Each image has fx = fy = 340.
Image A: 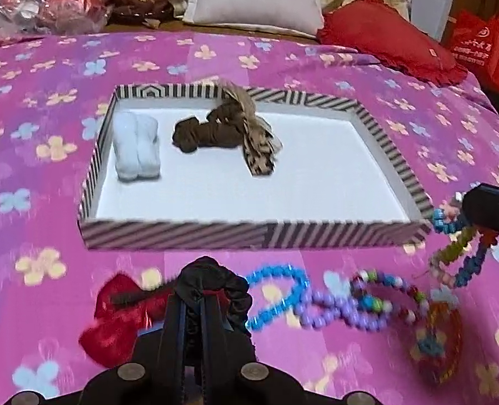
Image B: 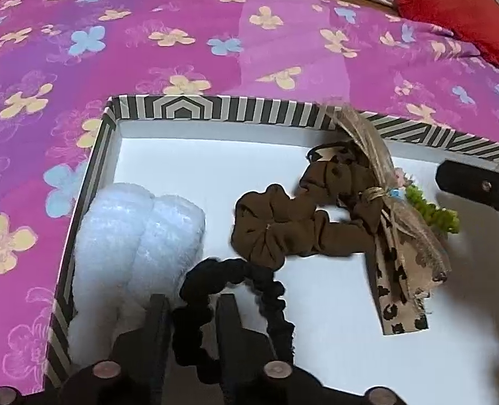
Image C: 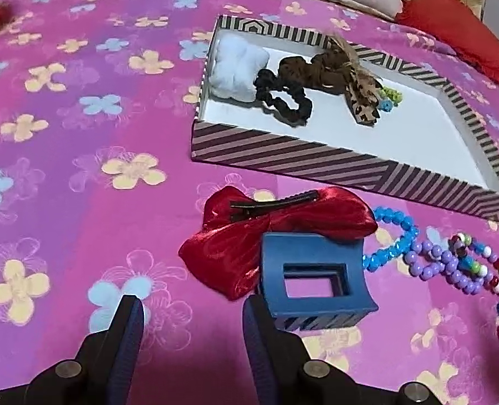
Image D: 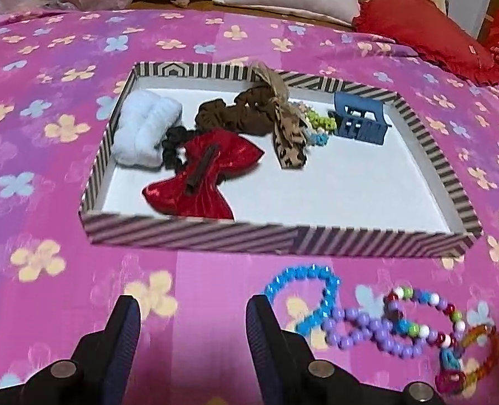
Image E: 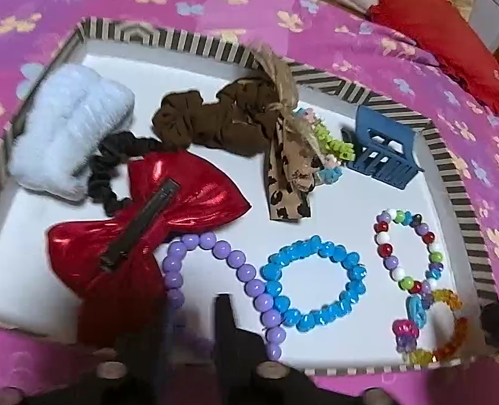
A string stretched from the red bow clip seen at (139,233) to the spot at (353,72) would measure 34.0 centimetres.
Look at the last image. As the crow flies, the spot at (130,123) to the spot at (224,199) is 8.8 centimetres.
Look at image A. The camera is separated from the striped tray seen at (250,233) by 26.6 centimetres.
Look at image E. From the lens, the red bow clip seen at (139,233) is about 14.5 centimetres away.
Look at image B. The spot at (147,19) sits 32.7 centimetres from the camera.
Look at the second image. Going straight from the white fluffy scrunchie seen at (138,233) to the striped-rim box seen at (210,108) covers 10.1 centimetres.
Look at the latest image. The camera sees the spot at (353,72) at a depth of 37.9 centimetres.
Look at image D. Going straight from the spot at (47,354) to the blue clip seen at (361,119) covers 35.3 centimetres.
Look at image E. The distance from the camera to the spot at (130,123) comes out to 20.9 centimetres.
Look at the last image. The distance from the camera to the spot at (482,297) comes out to 20.9 centimetres.
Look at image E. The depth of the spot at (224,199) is 17.6 centimetres.
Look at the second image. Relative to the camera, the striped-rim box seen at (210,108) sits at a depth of 20.0 centimetres.
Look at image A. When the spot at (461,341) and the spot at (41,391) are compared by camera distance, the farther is the spot at (461,341).
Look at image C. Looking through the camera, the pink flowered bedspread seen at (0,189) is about 19.6 centimetres away.
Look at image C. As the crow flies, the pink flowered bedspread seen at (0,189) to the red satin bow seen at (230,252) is 17.0 centimetres.
